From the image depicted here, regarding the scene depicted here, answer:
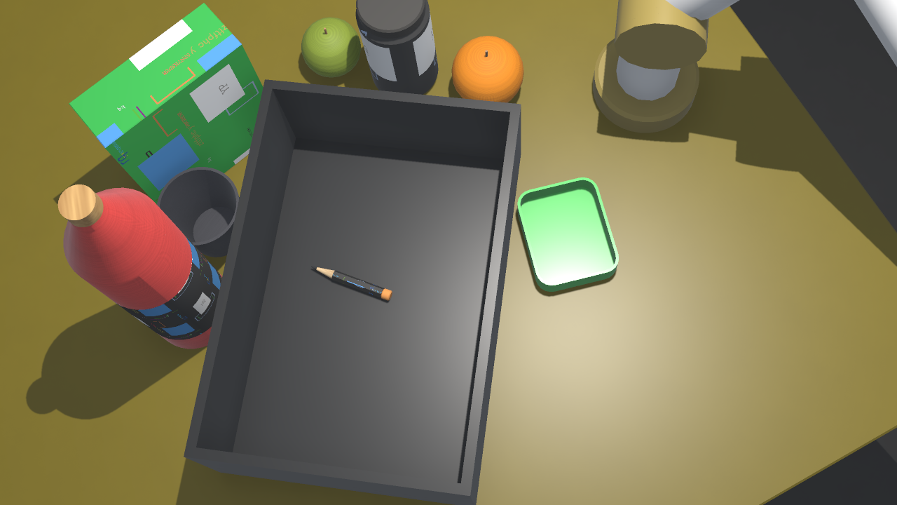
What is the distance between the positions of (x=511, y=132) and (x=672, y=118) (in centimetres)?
20.4

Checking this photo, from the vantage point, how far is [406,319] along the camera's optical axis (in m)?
1.082

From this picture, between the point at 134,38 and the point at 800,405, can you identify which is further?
the point at 134,38

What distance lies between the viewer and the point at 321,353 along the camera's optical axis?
1.077 metres

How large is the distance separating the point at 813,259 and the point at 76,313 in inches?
30.63

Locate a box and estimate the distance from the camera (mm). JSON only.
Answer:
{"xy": [176, 103], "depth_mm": 991}

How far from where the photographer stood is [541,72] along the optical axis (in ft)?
3.826

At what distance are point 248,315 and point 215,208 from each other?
149 mm

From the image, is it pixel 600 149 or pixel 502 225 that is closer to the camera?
pixel 502 225

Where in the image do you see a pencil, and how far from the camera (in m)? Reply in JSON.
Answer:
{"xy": [356, 283], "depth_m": 1.087}

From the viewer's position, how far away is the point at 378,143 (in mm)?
1140

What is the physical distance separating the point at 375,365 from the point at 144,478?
259mm

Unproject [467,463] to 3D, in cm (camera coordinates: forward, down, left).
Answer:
(91.6, 18.6, -1.7)

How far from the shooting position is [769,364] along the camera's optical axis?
104.6 centimetres

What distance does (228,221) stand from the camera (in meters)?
1.129

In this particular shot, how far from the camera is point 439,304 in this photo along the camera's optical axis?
3.561 ft

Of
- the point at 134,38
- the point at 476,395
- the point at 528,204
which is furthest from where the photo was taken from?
the point at 134,38

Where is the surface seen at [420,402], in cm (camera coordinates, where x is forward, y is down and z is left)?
(105.4, 15.2, 2.9)

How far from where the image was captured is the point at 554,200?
1.113m
